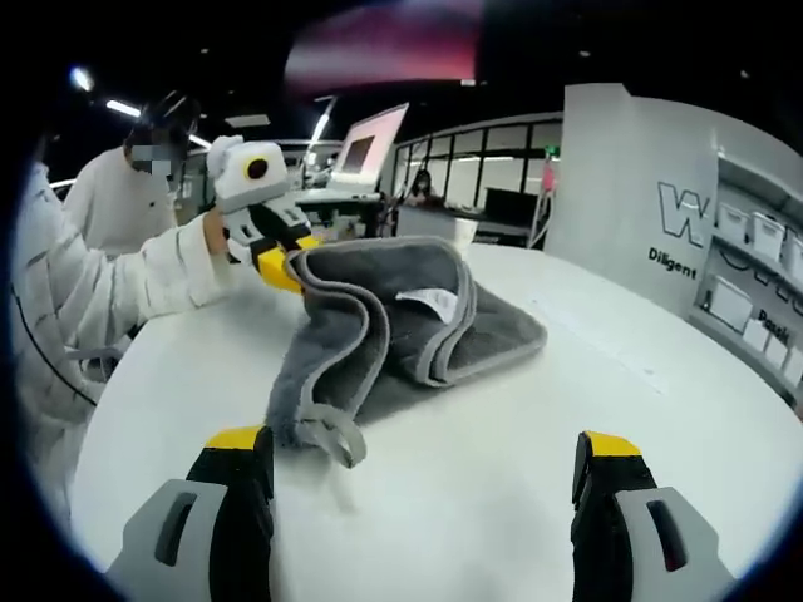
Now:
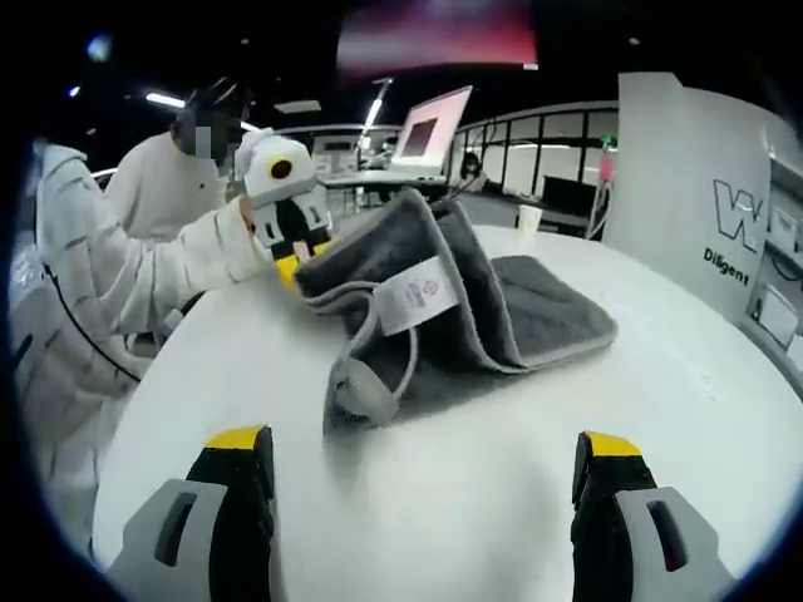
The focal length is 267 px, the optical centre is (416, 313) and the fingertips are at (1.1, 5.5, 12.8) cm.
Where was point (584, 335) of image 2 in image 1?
[511, 344]
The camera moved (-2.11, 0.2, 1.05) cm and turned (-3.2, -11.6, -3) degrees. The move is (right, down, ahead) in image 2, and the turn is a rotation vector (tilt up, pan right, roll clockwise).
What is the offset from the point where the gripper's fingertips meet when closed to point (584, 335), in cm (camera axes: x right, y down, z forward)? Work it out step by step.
Match in image 1: (511, 344)
Lens distortion: too large to triangulate
Depth by eye: about 21.2 cm
Right of the camera: about 15.5 cm
Down from the camera: about 2.1 cm
Offset = (right, down, depth) - fingertips = (15.5, 2.1, 21.2) - (1.1, 5.5, 12.8) = (14.4, -3.4, 8.4) cm
Is that point where the fingertips would close? no
